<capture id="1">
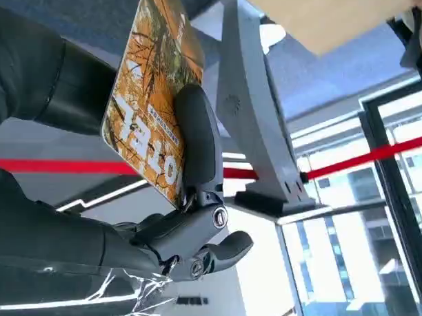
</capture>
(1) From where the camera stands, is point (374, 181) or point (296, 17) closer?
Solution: point (296, 17)
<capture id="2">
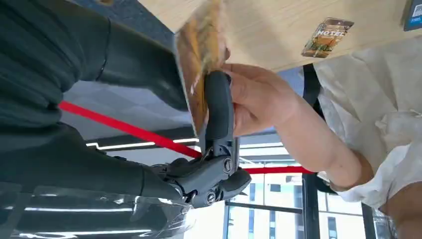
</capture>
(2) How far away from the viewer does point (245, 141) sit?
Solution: about 3.69 metres
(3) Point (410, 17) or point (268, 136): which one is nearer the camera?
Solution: point (410, 17)
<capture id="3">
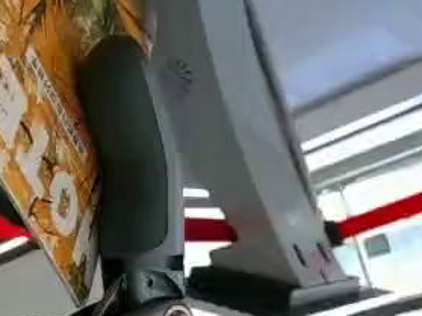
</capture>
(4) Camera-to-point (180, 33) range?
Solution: about 1.35 metres
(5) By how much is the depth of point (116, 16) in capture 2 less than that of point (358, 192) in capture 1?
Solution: 1.93 metres
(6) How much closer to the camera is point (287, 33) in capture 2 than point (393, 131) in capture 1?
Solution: 2.79 metres
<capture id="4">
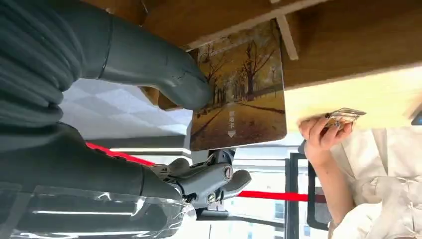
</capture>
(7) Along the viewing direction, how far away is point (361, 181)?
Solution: about 0.70 metres
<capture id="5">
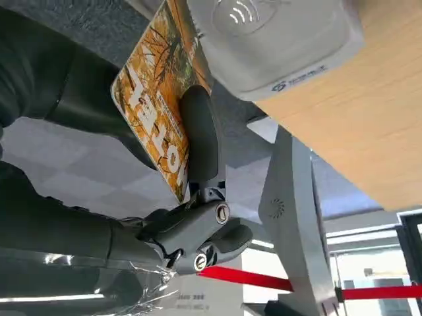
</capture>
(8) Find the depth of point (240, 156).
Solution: about 1.94 metres
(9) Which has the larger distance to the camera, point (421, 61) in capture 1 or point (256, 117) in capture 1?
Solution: point (256, 117) in capture 1
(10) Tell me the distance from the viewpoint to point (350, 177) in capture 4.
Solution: about 0.73 metres
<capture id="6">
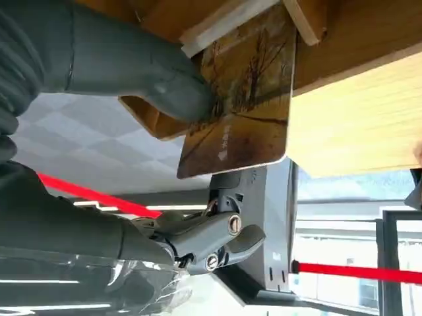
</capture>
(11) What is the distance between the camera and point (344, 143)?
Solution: about 0.41 metres
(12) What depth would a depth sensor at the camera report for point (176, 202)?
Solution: about 3.78 metres
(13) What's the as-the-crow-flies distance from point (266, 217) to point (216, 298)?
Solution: about 1.96 metres
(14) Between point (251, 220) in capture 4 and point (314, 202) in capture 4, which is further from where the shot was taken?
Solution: point (251, 220) in capture 4
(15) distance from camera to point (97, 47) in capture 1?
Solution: about 1.54 metres
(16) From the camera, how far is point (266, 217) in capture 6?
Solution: about 1.19 metres
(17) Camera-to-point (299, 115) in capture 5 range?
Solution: about 0.27 metres
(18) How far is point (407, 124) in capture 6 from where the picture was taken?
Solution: about 0.34 metres
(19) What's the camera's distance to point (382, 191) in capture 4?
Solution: about 0.66 metres
